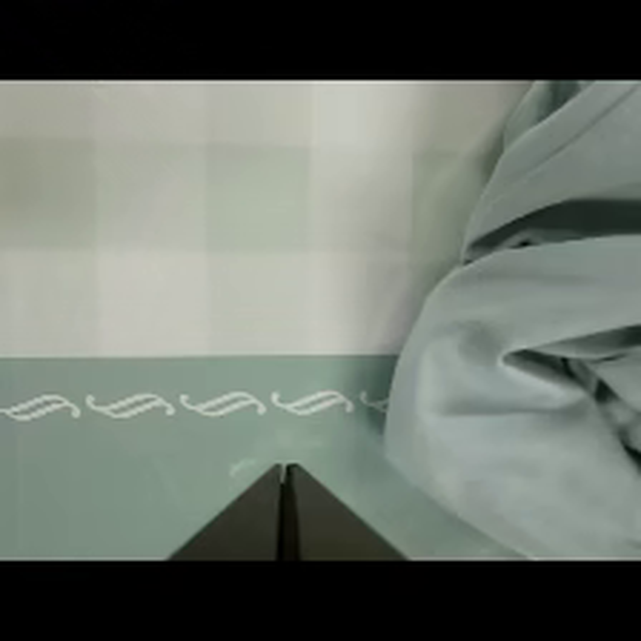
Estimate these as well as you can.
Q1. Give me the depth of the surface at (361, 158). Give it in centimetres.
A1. Approximately 26.5 cm.

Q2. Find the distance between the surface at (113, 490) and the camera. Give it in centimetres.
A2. Approximately 26.8 cm.

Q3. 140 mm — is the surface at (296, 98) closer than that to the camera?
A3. No.

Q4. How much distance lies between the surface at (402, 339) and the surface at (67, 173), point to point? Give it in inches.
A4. Approximately 5.9 in.

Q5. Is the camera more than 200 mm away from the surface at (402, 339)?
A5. Yes.

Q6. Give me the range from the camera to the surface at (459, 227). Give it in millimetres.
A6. Approximately 273 mm.

